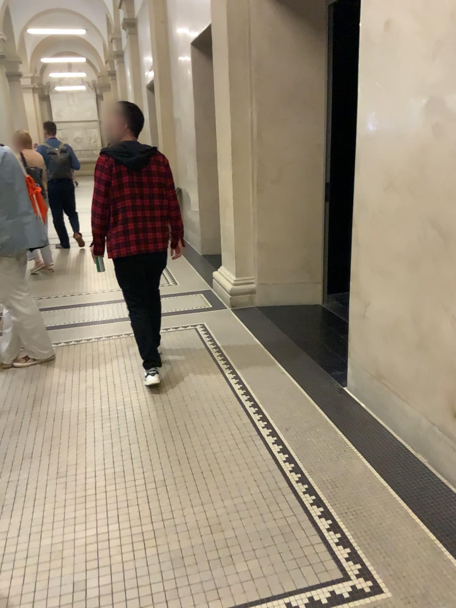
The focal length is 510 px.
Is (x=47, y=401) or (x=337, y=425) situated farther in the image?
(x=47, y=401)

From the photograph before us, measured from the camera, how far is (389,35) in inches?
90.0

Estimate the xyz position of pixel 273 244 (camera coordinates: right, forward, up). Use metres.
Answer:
(0.40, 4.64, 0.53)

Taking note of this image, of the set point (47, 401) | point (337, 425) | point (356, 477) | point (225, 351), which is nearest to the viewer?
point (356, 477)

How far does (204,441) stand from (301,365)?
111cm

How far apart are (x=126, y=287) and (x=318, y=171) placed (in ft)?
7.13

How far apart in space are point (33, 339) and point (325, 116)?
2.99 metres

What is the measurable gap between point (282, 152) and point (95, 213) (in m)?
1.95

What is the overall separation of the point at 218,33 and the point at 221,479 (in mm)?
3702

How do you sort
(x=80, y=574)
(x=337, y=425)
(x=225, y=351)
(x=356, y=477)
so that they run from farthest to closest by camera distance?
(x=225, y=351), (x=337, y=425), (x=356, y=477), (x=80, y=574)

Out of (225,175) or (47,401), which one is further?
(225,175)

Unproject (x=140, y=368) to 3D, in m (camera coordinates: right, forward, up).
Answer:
(-0.62, 3.56, -0.46)

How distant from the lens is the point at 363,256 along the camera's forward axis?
276 cm

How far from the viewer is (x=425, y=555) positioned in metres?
1.88

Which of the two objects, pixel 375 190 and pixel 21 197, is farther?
pixel 21 197

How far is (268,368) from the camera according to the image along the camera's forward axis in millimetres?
3512

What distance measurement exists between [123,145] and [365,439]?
221 centimetres

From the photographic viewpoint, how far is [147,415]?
116 inches

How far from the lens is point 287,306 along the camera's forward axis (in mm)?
4727

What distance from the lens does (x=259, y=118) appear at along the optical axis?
14.2ft

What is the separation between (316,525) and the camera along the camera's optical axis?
205 centimetres

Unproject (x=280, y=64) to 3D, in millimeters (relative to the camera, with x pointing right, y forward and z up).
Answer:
(424, 4191, 1969)

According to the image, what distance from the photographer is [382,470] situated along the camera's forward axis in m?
2.37
